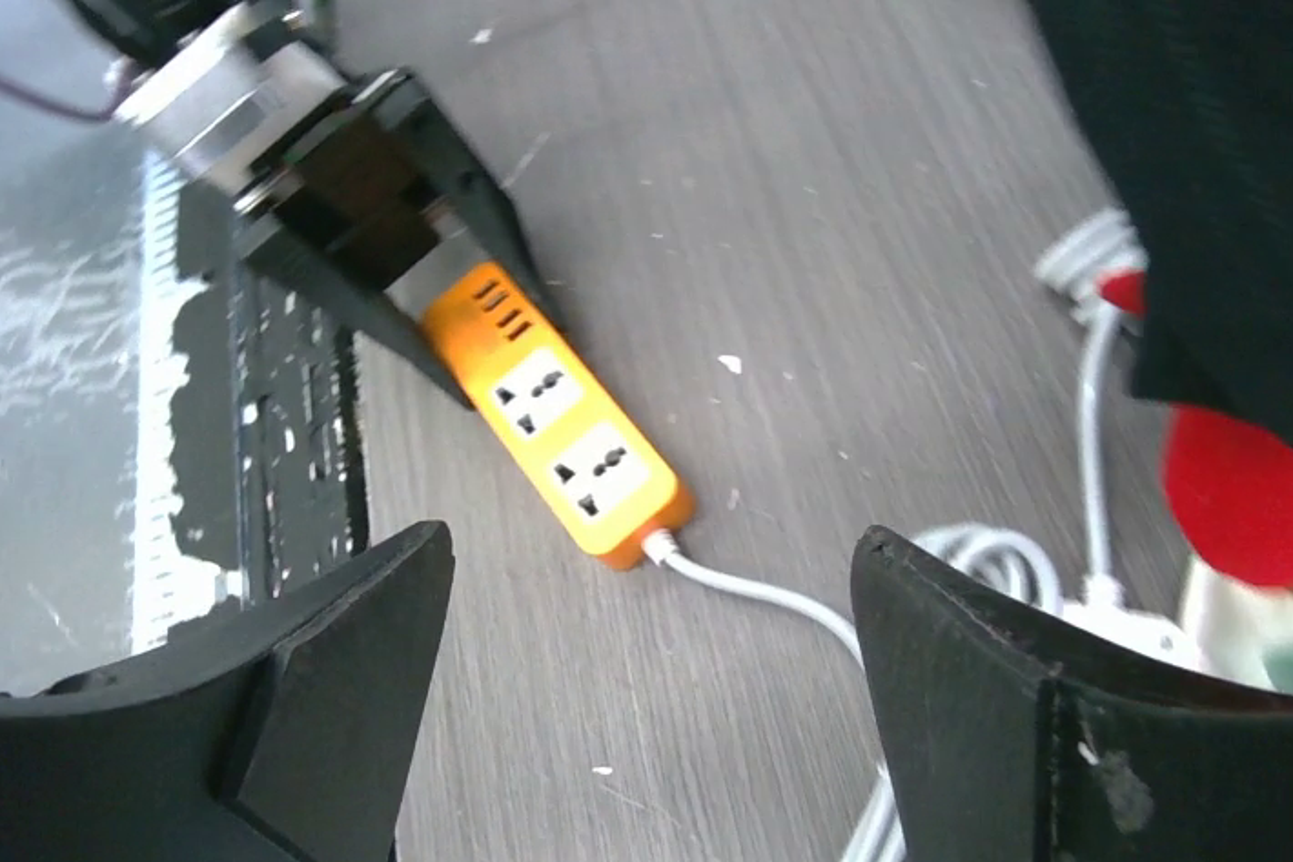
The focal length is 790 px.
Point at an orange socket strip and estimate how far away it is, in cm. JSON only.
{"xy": [603, 478], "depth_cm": 32.9}
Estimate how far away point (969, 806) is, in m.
0.093
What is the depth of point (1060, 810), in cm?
7.2
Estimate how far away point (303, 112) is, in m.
0.288
